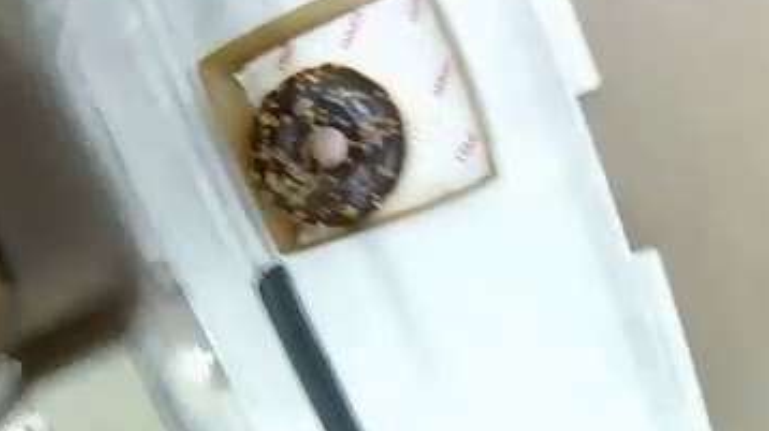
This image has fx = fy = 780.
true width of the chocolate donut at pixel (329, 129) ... 8.6 centimetres.
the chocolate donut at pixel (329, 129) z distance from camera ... 42.4 centimetres.
